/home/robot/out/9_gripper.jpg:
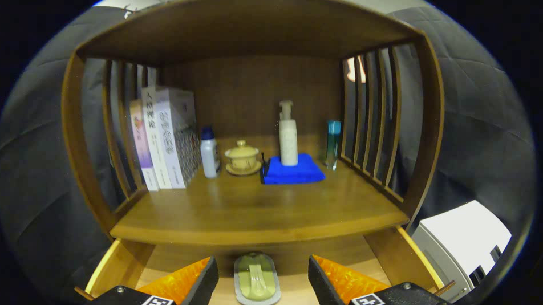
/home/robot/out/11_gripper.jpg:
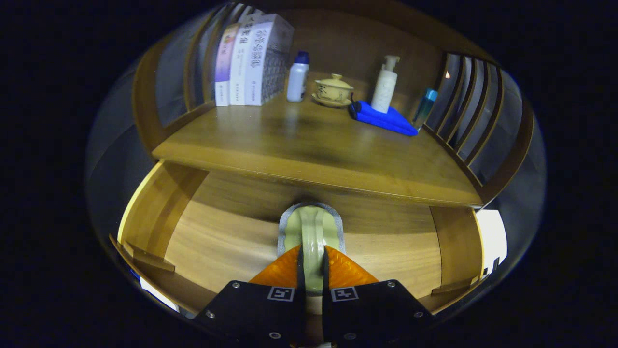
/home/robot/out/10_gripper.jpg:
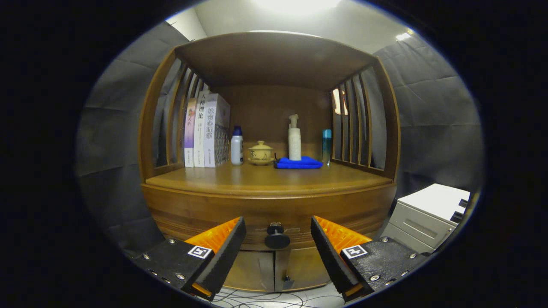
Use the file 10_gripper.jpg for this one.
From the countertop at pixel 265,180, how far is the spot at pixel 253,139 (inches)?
11.8 inches.
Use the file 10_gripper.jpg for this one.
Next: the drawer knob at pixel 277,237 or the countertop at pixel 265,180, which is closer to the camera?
The drawer knob.
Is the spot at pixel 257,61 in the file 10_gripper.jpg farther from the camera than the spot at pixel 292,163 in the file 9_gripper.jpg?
No.
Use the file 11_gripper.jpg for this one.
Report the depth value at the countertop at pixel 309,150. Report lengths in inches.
6.8 inches.
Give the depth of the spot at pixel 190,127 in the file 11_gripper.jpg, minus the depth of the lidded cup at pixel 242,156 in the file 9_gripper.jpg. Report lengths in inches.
-9.0 inches.
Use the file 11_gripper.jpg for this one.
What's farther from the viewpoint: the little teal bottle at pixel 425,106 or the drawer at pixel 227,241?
The little teal bottle.
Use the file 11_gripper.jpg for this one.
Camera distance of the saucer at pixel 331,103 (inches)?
11.0 inches.
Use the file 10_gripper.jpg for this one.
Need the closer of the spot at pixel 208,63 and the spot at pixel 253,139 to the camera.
The spot at pixel 208,63.
